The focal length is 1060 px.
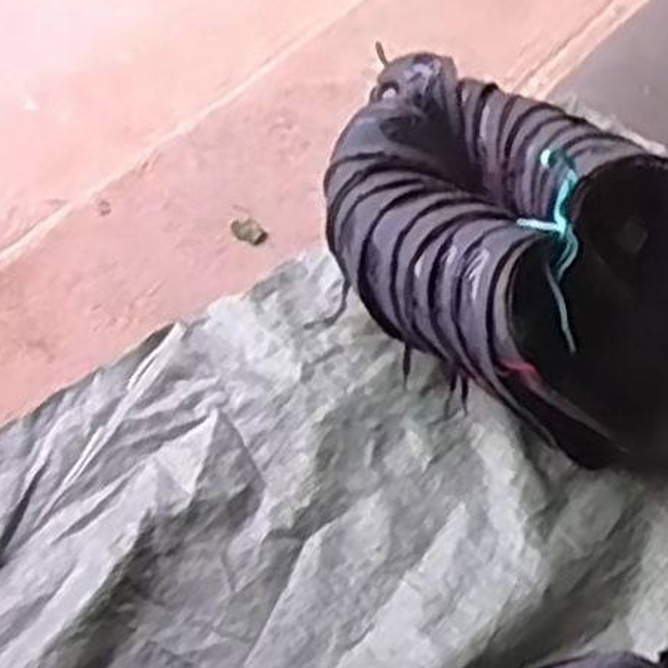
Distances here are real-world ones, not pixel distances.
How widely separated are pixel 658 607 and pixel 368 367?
0.39m

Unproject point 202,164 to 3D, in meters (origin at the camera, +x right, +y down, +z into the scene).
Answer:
(-0.175, -0.229, 1.443)

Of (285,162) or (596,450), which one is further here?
(285,162)

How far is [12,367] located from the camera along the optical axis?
3.949 ft

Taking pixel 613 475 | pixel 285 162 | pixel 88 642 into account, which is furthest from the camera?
pixel 285 162

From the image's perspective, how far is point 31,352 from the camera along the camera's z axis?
48.01 inches

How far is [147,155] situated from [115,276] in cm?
25.2

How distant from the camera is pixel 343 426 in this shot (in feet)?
3.54

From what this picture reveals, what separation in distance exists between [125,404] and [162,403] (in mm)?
48

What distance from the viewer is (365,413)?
1.09 meters

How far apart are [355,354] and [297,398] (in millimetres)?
92

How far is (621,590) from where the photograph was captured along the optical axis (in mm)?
947

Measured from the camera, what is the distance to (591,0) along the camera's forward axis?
1671mm

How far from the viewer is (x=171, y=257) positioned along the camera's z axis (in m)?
1.30

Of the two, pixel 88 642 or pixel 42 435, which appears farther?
pixel 42 435

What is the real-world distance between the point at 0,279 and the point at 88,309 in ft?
0.43

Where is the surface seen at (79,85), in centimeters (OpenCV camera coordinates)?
(-40.2, -39.5, 171.5)

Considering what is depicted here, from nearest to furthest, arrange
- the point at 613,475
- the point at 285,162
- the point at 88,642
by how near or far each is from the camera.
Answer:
the point at 88,642 → the point at 613,475 → the point at 285,162

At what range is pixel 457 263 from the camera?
993 millimetres

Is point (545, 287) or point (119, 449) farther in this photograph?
point (119, 449)

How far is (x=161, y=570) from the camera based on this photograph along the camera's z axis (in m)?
0.99

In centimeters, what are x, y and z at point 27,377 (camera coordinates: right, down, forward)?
(-33.3, 4.7, 119.3)

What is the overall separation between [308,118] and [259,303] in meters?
0.40
